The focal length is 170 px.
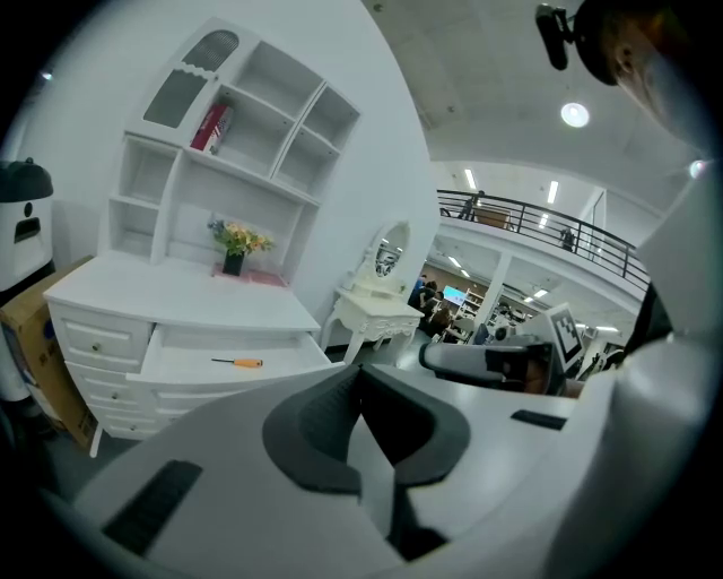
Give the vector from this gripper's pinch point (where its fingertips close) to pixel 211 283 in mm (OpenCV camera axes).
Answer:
(-670, -62, 509)

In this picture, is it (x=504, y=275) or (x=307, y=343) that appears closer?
(x=307, y=343)

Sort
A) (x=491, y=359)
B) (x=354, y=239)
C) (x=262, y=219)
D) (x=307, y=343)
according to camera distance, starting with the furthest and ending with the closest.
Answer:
1. (x=354, y=239)
2. (x=262, y=219)
3. (x=307, y=343)
4. (x=491, y=359)

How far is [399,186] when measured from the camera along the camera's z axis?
1.51 meters

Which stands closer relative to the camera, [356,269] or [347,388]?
[347,388]

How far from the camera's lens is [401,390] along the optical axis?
74 millimetres

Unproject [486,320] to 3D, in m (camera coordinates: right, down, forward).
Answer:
(2.743, 0.771, 3.188)

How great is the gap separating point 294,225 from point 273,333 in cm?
72.5

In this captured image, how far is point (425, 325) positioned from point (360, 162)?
11.800 ft

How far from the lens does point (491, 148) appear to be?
9.965 ft

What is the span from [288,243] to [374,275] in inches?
35.18

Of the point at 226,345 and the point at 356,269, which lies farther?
the point at 356,269

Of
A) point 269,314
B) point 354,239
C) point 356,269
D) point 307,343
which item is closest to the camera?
point 269,314

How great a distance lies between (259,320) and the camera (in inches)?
22.01

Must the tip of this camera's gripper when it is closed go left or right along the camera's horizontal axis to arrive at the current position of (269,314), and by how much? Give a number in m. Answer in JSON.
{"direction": "left", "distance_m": 0.369}

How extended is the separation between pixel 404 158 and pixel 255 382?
76.96 inches

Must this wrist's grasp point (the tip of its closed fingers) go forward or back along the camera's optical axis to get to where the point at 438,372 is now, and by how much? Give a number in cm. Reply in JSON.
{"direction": "forward", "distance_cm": 3.2}

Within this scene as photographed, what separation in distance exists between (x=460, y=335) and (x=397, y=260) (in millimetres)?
2585

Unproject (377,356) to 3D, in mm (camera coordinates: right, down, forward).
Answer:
(229, 943, 2140)

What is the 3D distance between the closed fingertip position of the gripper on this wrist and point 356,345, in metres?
1.23

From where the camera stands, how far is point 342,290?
1486 millimetres

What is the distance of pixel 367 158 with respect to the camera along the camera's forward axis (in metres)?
1.17

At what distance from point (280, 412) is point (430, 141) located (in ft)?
20.25

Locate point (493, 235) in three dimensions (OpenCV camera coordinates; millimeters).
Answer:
(3067, -1147, 3282)

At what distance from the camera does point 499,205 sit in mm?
3521

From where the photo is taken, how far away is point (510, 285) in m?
4.44

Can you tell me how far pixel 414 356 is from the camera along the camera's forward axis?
8.375 ft
